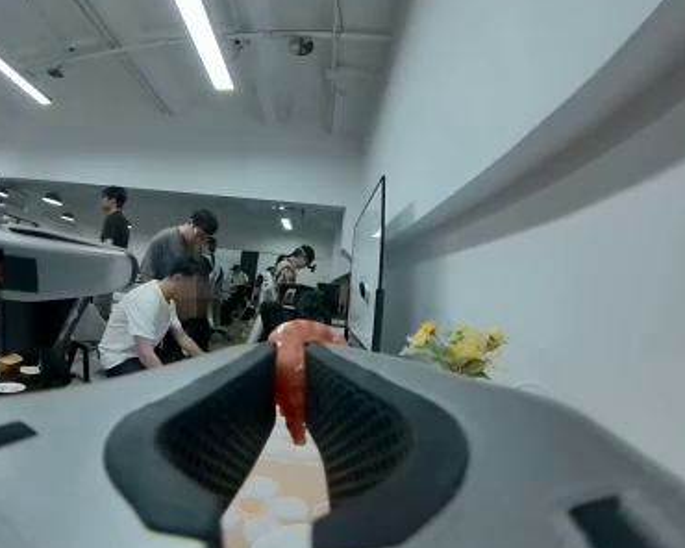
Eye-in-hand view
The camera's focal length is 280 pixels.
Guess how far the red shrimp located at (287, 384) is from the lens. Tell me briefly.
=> About 11 cm from the camera.
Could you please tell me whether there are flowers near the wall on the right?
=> Yes, there are flowers near the wall on the right.
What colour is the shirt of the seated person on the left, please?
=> White
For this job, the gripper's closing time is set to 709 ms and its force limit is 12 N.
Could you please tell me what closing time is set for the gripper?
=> The gripper's closing time is set to 709 ms.
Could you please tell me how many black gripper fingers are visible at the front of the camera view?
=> There are two black gripper fingers.
